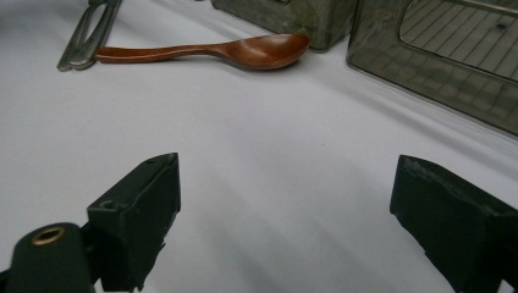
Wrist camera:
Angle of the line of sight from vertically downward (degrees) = 39
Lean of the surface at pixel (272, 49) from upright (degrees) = 65
